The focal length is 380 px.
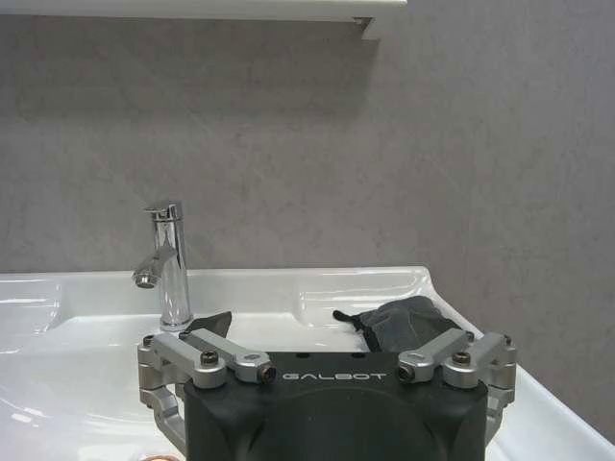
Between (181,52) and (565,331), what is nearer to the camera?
(181,52)

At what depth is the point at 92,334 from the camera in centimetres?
54.2

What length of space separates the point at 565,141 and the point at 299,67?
45.9 cm

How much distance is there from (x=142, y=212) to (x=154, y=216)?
0.342ft

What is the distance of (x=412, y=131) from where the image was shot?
1.979ft

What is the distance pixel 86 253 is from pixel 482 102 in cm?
68.8

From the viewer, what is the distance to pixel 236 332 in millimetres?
554

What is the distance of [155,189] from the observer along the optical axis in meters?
0.594

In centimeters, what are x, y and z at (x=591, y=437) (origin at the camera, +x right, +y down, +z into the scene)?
(22.0, 15.6, 28.3)

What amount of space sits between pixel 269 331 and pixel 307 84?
383 mm

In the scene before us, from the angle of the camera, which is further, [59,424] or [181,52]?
[181,52]

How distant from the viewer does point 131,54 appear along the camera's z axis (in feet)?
1.823

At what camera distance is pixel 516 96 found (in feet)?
1.981

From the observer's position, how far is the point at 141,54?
557 mm

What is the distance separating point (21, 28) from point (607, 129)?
36.69 inches

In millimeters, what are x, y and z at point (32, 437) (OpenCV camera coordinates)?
(-340, 257, 466)

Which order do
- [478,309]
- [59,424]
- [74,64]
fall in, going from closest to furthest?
[59,424], [74,64], [478,309]

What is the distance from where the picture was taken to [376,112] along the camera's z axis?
59.4cm

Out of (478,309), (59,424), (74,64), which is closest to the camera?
(59,424)

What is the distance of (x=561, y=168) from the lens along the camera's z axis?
63.0 centimetres

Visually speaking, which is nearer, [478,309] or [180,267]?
[180,267]

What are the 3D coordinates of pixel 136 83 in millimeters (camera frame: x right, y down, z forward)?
(-252, -227, 564)

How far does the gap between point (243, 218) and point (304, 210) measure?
9.9cm
